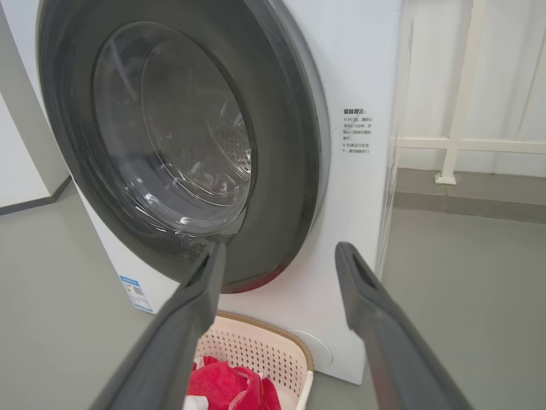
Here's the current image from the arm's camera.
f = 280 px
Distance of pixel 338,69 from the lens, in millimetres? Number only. 267
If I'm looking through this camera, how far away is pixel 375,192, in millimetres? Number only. 310
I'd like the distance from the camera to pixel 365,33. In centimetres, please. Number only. 24.4
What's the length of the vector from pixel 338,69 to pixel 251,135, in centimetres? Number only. 10.8
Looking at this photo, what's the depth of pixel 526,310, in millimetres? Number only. 605
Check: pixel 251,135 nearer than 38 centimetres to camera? yes
